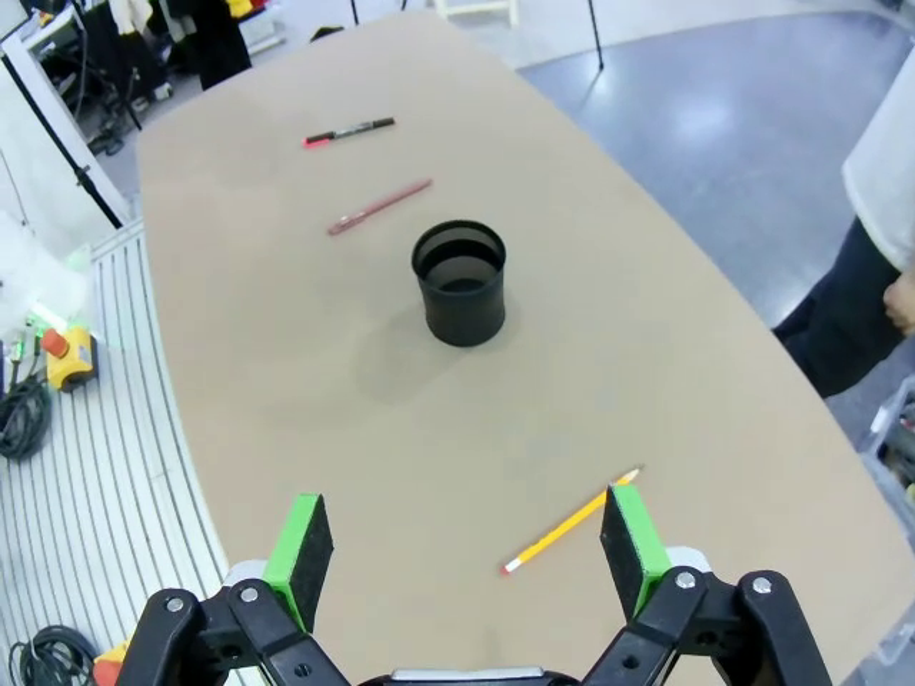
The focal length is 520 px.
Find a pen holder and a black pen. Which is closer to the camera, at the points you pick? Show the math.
Pen holder: at (459, 256), depth ≈ 49.6 cm
Black pen: at (329, 136), depth ≈ 67.2 cm
Compare the depths: 49.6 < 67.2
Answer: pen holder
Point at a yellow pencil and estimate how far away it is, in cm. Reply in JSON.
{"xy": [579, 518], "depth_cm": 43.0}
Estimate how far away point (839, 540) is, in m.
0.392
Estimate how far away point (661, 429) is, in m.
0.464
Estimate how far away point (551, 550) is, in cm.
42.5
